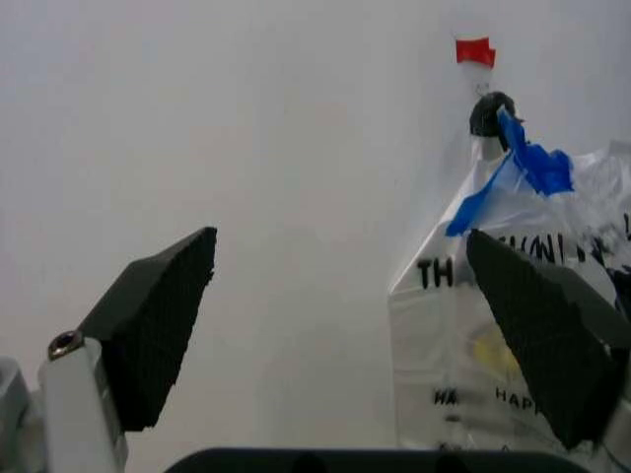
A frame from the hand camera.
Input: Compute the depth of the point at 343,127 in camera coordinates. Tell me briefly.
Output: Maybe 466 mm.
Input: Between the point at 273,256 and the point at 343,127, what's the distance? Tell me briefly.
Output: Close to 175 mm.
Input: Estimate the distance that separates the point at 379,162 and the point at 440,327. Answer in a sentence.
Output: They're about 203 mm apart.
